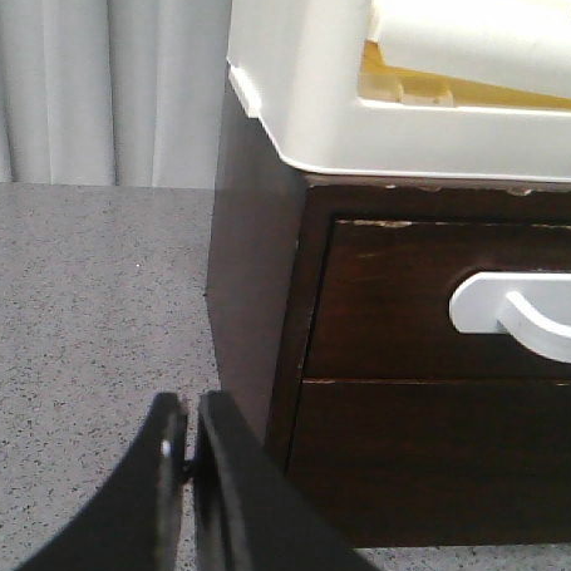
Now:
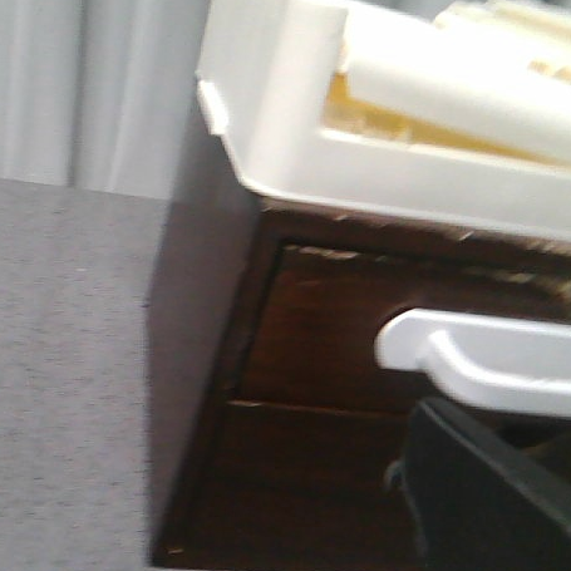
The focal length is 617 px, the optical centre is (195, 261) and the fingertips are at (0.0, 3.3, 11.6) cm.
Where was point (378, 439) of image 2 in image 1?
[464, 406]
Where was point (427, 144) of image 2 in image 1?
[473, 105]
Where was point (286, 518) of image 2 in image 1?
[379, 493]
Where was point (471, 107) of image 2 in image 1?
[516, 61]
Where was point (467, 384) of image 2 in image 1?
[557, 342]
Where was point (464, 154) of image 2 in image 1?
[516, 110]
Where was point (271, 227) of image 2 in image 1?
[320, 203]
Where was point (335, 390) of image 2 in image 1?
[411, 361]
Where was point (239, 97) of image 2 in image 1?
[270, 78]
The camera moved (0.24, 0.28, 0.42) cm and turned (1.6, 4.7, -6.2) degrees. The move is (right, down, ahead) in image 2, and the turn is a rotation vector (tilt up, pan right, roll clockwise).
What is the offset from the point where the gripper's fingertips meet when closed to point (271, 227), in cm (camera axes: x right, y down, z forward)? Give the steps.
In image 1: (320, 203)
Lens distortion: small
Corrected for the turn = (320, 203) rotated by (-1.6, -4.7, 6.2) degrees = (272, 232)
Parallax in y = 232 − 227 = 5 px, too small to triangulate
Depth ≈ 24.7 cm
Right of the camera = (x − centre x) × depth / focal length = (271 − 195) × 24.7 / 617 = 3.0 cm
Down from the camera = (y − centre y) × depth / focal length = (227 − 261) × 24.7 / 617 = -1.4 cm
From the fingertips = (right, down, depth) − fingertips = (3.0, -1.4, 24.7) − (0.0, 3.3, 11.6) = (3.0, -4.7, 13.1) cm
Would closing now pinch that exact spot? no
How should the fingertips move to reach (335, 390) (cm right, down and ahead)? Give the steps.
In image 1: (411, 361)
Lens distortion: small
Corrected for the turn = (411, 361) rotated by (-1.6, -4.7, 6.2) degrees = (344, 396)
Parallax in x = 344 − 335 = 9 px, too small to triangulate
Depth ≈ 29.0 cm
Right of the camera = (x − centre x) × depth / focal length = (335 − 195) × 29.0 / 617 = 6.6 cm
Down from the camera = (y − centre y) × depth / focal length = (390 − 261) × 29.0 / 617 = 6.1 cm
From the fingertips = (right, down, depth) − fingertips = (6.6, 6.1, 29.0) − (0.0, 3.3, 11.6) = (6.6, 2.8, 17.4) cm
Would closing now pinch that exact spot? no
